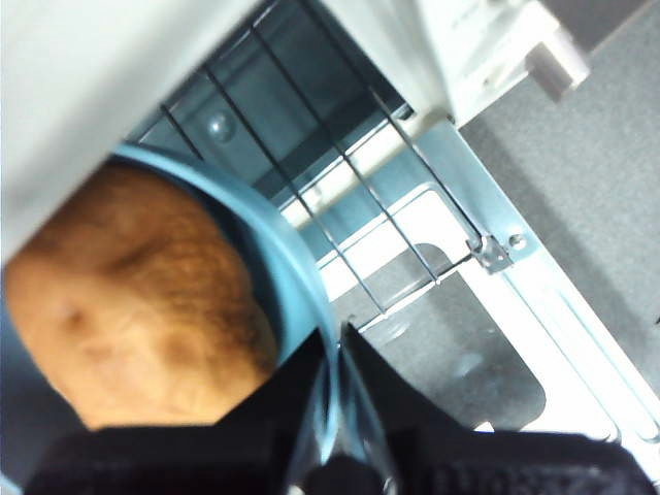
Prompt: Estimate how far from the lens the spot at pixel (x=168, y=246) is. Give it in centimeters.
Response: 12.0 cm from the camera.

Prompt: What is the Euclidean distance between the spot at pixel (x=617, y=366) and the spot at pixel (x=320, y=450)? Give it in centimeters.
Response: Just about 17.0 cm.

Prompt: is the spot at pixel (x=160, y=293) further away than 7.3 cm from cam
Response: Yes

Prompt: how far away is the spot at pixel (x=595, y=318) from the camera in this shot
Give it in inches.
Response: 8.5 in from the camera.

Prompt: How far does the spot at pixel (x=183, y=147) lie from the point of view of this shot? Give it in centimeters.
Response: About 23.7 cm from the camera.

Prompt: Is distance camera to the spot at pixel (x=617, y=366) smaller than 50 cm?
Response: Yes

